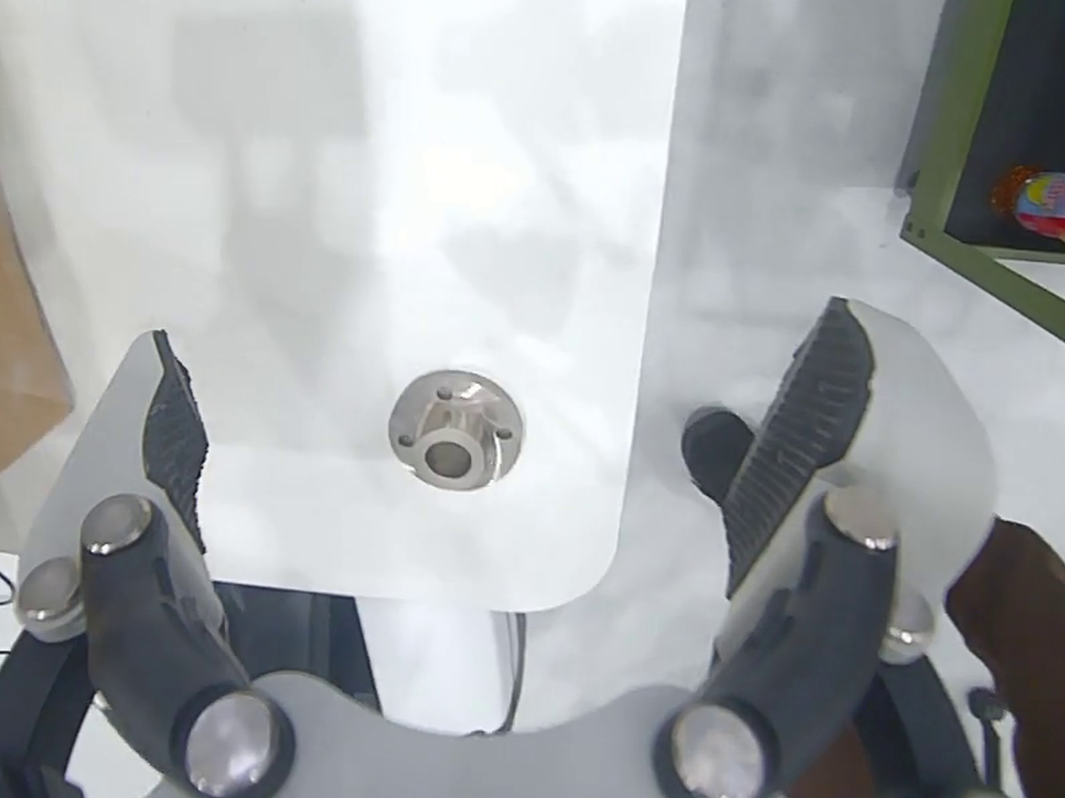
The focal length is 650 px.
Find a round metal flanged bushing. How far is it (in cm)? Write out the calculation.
Position in the image: (456, 425)
Opposite edges: (398, 401), (515, 460)
Span in pixels = sqrt((515 - 398)^2 + (460 - 401)^2) = 131 px
Real span ≈ 5.5 cm
Depth = focal length * real span / span in pixels = 650 * 5.5 / 131 = 27.3 cm
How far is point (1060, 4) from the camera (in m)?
0.57
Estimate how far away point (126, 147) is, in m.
0.24
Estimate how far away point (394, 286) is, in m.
0.25
